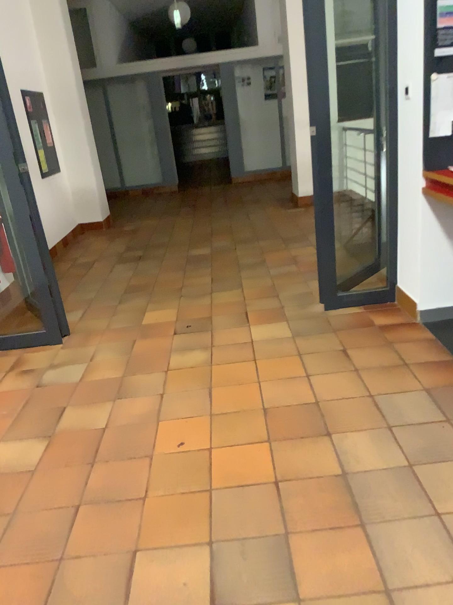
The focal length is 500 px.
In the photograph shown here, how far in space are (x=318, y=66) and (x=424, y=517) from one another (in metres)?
2.38

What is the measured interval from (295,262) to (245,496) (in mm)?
2892

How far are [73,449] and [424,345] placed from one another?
188 cm

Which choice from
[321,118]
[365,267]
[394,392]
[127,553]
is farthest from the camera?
[365,267]

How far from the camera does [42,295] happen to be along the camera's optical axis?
10.9ft

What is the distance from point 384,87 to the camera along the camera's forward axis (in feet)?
9.52

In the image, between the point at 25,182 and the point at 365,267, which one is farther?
the point at 365,267

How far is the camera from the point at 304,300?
11.8 ft

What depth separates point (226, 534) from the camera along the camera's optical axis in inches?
65.9

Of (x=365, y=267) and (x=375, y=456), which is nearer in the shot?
(x=375, y=456)

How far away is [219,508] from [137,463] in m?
0.47

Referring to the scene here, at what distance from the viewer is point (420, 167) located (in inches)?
106

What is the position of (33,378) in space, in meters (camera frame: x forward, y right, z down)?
(2.95, -1.14, 0.49)

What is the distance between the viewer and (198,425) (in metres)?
2.30

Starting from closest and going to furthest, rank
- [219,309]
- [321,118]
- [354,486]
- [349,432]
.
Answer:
[354,486]
[349,432]
[321,118]
[219,309]

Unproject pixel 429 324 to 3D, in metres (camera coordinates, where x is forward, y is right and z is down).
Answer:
(2.87, 1.17, 0.16)

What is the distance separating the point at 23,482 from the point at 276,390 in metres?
1.21

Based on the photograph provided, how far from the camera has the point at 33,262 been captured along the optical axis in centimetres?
319

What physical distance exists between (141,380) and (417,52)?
2.24 m

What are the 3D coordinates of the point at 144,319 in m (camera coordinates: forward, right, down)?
(3.62, -0.59, 0.17)

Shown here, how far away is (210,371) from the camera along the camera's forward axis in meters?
2.78

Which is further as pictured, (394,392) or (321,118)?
(321,118)

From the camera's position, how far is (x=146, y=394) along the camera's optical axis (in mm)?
2617
